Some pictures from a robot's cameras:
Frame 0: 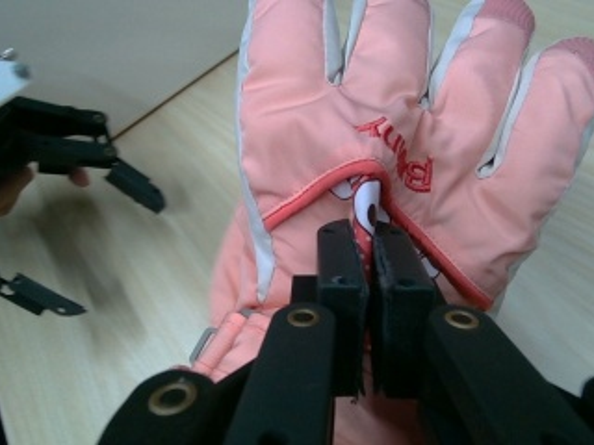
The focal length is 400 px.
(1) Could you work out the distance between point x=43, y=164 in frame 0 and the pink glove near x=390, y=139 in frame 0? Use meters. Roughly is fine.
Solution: 0.23m
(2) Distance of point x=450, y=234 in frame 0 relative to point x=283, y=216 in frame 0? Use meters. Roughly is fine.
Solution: 0.05m
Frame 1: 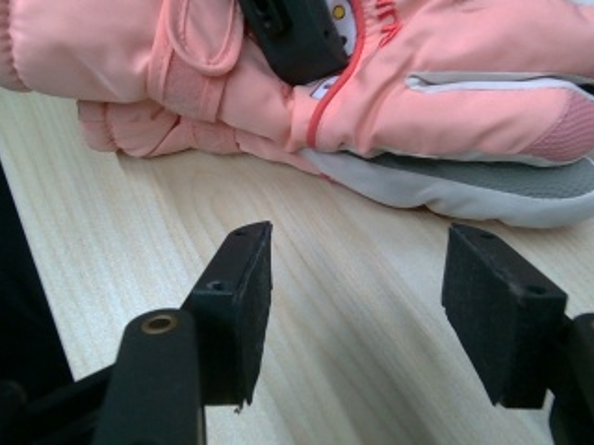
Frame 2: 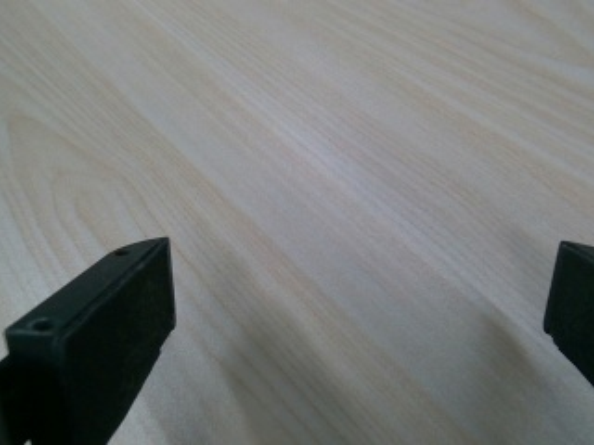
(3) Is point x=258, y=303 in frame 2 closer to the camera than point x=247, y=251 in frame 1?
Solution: no
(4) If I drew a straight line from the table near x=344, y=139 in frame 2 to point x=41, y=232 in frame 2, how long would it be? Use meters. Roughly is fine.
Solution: 0.11m
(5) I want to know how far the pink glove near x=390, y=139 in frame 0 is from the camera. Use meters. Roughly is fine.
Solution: 0.11m
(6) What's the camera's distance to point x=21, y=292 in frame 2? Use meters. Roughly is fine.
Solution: 0.13m
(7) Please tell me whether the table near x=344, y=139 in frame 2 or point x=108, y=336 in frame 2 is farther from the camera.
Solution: the table near x=344, y=139 in frame 2
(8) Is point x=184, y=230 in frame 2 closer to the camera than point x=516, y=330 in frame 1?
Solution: no
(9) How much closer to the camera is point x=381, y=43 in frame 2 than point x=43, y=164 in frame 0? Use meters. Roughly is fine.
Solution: 0.10m
